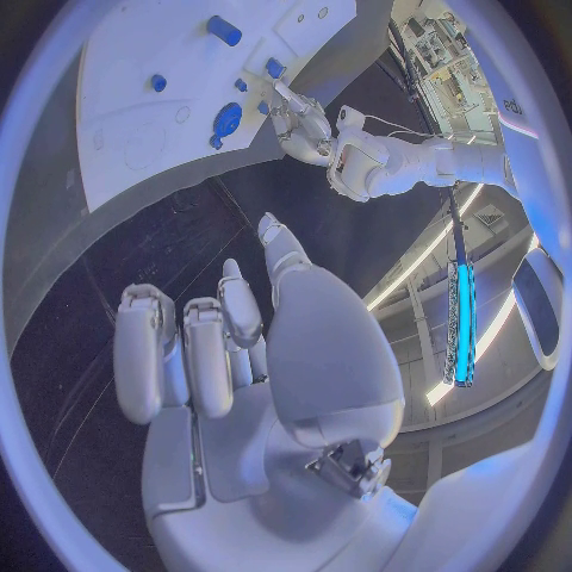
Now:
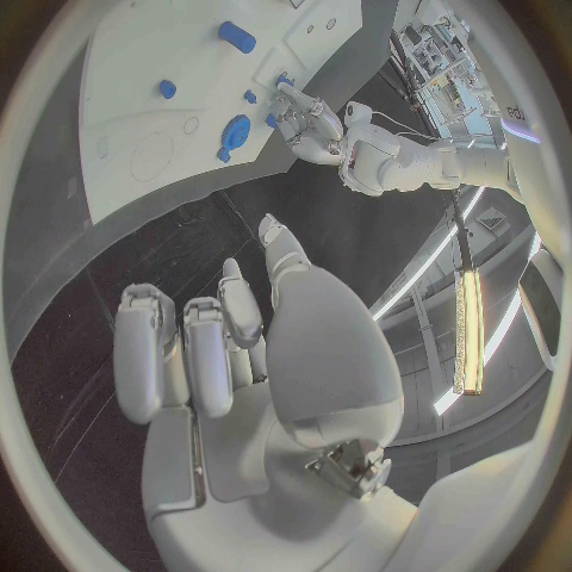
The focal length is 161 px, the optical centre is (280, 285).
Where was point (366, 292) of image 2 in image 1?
[361, 280]
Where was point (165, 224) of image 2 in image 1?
[160, 211]
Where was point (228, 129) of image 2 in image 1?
[219, 117]
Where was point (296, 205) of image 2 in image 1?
[291, 192]
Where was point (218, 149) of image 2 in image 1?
[210, 136]
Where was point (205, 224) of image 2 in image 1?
[200, 211]
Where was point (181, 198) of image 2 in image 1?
[175, 184]
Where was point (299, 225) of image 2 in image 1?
[294, 212]
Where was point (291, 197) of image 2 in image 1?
[286, 184]
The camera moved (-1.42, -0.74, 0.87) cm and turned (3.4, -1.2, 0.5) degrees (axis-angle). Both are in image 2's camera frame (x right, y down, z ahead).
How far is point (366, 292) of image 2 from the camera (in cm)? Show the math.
Same point in image 1: (361, 280)
Lens distortion: too large to triangulate
Depth ≈ 121.2 cm
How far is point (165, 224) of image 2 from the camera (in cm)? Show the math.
Same point in image 1: (160, 211)
Lens distortion: too large to triangulate
Depth ≈ 64.9 cm
